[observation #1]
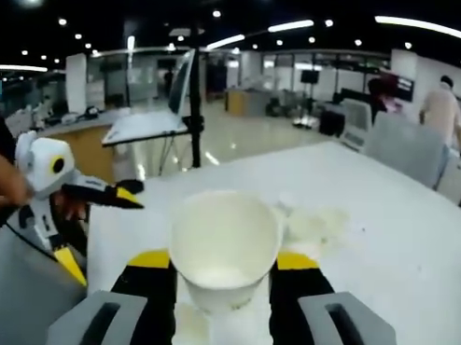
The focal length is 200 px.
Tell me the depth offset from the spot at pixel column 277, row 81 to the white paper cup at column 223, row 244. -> approx. -5.26 metres
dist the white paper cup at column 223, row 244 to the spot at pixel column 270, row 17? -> approx. 5.09 metres
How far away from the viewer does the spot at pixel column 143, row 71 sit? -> approx. 5.21 metres
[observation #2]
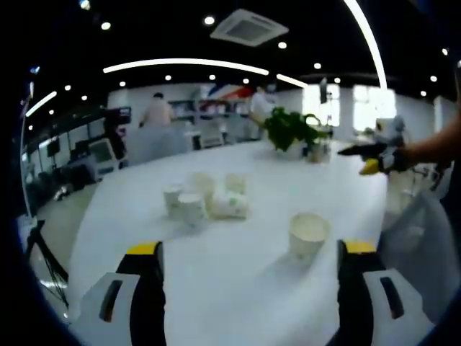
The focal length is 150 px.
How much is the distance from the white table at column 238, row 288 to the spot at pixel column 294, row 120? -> approx. 0.78 metres
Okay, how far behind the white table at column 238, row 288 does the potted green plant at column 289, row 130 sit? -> approx. 0.57 metres
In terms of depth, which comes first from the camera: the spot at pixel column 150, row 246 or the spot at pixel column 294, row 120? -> the spot at pixel column 150, row 246
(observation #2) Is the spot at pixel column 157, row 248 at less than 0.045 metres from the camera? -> no
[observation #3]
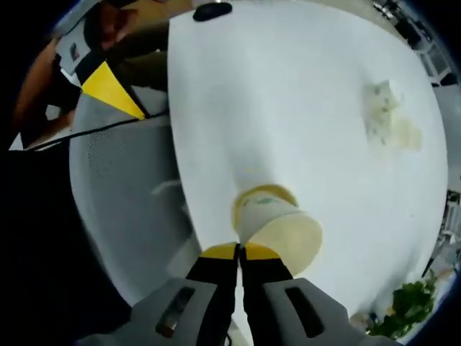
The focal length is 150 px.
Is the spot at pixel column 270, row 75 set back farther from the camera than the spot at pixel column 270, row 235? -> yes
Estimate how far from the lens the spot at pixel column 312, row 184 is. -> approx. 0.24 metres
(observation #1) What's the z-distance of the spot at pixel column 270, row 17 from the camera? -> approx. 3.51 metres
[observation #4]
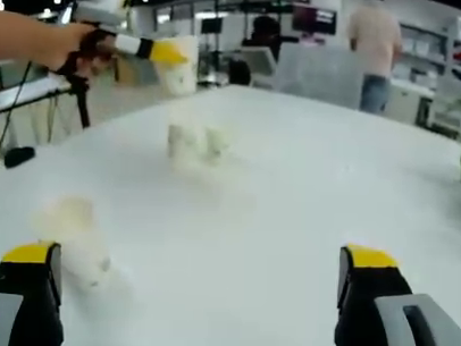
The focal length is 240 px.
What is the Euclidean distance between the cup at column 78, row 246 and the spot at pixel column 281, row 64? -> approx. 1.18 metres
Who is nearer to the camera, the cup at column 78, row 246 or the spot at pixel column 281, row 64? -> the cup at column 78, row 246
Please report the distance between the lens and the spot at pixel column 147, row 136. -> approx. 0.61 metres
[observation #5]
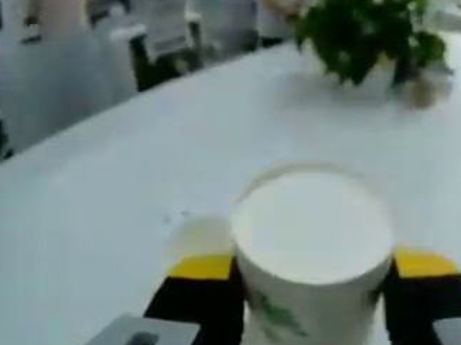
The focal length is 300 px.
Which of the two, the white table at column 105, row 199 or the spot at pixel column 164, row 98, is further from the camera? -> the spot at pixel column 164, row 98
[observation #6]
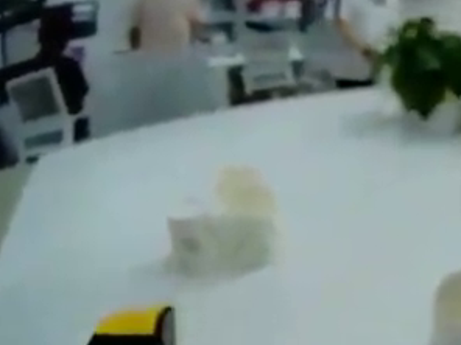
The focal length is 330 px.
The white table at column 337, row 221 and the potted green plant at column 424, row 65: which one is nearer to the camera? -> the white table
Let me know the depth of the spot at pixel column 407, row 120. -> approx. 0.90 metres
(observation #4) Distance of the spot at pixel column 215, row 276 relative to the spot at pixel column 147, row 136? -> approx. 0.46 metres
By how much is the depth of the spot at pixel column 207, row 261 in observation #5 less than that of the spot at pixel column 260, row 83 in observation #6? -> 2.88 metres
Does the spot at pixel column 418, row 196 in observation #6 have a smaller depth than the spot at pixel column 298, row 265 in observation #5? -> no
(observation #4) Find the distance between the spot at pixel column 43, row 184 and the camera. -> approx. 0.38 metres
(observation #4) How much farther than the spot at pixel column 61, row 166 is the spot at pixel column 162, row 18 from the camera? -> approx. 4.46 metres
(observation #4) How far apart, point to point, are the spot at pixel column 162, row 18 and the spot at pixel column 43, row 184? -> approx. 6.06 metres
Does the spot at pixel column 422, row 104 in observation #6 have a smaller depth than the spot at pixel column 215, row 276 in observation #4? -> no
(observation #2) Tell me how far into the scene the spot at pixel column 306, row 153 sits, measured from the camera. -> approx. 0.89 metres
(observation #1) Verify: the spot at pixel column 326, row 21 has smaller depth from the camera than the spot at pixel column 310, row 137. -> yes
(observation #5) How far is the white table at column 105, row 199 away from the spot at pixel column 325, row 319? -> approx. 0.52 metres
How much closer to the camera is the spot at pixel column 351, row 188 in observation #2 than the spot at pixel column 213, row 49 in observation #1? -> 4.67 metres
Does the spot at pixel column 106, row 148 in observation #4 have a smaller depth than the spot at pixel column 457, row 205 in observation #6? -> no
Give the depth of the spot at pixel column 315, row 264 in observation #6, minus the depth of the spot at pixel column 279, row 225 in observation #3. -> 0.30 metres
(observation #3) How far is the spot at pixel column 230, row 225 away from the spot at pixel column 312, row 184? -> approx. 0.16 metres
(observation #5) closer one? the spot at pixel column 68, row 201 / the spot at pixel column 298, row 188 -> the spot at pixel column 298, row 188
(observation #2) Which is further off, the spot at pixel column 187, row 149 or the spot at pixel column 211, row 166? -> the spot at pixel column 187, row 149
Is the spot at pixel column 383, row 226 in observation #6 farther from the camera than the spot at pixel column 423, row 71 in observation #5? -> no
